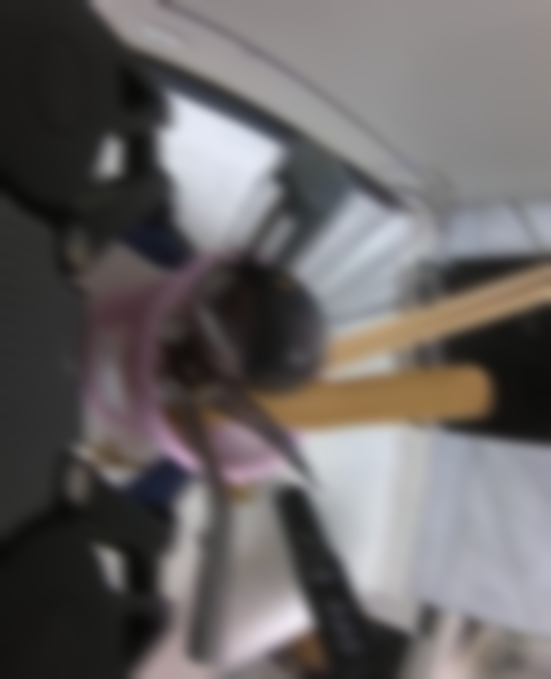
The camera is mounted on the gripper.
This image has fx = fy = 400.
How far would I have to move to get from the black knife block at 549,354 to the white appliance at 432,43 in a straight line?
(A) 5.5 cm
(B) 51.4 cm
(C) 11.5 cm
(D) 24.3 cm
D
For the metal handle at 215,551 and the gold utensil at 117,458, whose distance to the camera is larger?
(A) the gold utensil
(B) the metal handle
A
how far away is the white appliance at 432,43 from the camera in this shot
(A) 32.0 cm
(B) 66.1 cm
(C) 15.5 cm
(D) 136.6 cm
C
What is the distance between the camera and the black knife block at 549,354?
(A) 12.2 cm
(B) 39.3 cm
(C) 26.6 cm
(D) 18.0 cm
C
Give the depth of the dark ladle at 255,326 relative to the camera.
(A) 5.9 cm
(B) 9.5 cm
B
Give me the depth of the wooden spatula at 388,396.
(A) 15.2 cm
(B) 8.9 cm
A
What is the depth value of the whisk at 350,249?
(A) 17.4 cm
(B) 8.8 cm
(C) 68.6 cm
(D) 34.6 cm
D
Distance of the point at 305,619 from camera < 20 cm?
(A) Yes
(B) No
B
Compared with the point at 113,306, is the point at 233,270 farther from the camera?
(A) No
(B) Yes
A
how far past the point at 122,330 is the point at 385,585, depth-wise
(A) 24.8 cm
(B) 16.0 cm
A
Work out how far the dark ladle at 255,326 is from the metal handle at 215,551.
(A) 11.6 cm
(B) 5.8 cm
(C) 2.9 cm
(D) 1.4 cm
B
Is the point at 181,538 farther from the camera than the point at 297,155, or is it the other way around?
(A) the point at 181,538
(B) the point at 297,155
A
